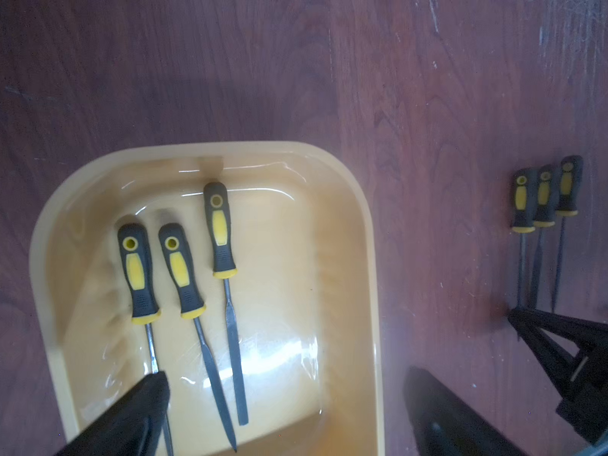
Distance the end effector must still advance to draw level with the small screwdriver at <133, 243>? 0.083 m
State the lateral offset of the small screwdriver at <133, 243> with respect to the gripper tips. 0.100 m left
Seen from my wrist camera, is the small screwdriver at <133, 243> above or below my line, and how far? 0.009 m up
